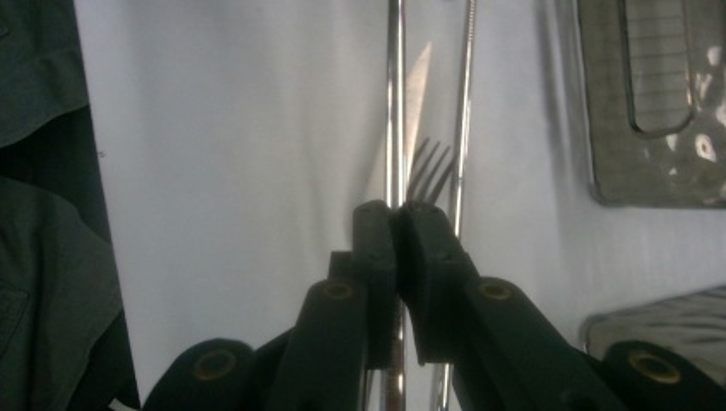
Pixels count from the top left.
the spot at 100,206 depth (from camera) = 9.0 inches
the spot at 83,76 distance to camera = 8.7 inches
the spot at 178,244 z-depth = 7.4 inches
